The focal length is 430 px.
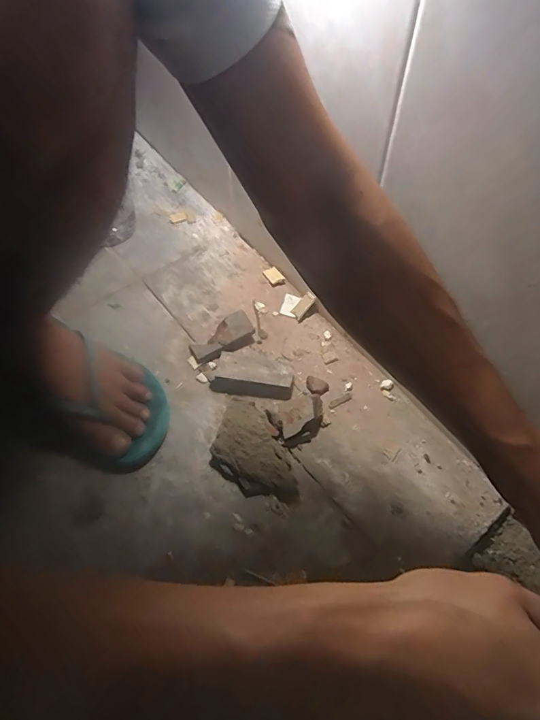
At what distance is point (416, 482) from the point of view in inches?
17.50

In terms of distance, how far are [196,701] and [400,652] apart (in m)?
0.25

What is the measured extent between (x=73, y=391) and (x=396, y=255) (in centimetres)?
35.4

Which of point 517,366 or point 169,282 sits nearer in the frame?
point 517,366

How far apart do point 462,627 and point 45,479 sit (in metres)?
0.40

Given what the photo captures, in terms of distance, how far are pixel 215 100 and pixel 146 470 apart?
0.35m

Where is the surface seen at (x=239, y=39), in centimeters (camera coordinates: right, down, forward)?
(-1.5, -16.3, 21.8)

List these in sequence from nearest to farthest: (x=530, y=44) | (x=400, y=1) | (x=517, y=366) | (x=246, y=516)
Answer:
1. (x=530, y=44)
2. (x=400, y=1)
3. (x=517, y=366)
4. (x=246, y=516)

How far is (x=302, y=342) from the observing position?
1.765ft

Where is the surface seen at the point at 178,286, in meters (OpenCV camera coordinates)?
(-0.126, -0.101, 0.593)

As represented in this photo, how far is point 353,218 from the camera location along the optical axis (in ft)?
0.87

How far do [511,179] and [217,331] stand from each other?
0.34m

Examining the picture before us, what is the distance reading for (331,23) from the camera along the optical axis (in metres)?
0.32

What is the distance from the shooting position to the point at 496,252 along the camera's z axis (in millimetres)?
311

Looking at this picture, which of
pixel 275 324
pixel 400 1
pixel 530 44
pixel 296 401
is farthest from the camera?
pixel 275 324

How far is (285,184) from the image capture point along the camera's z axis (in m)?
0.27

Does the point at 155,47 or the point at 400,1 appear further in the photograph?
the point at 400,1

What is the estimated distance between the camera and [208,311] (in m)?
0.57

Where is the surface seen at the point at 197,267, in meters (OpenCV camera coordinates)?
(-0.104, -0.133, 0.615)

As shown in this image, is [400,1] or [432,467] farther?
[432,467]

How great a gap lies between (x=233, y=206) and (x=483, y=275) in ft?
1.33

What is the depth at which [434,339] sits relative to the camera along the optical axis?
287 millimetres

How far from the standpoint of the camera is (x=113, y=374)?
1.575 ft
